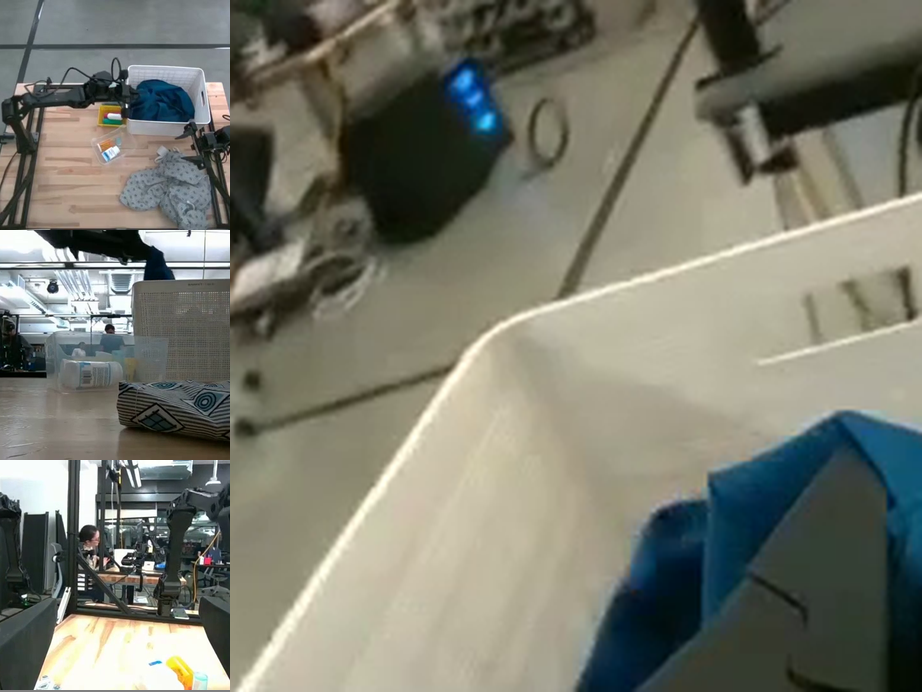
| the spot at (504, 267) depth estimate | 12.2ft |
| nearer the camera, the spot at (269, 501) or the spot at (321, 248) | the spot at (269, 501) |
| camera depth of the spot at (244, 542) | 9.5ft |
| the spot at (558, 555) camera depth | 1.5ft |
| which farther the spot at (862, 8) or the spot at (548, 456) | the spot at (862, 8) |
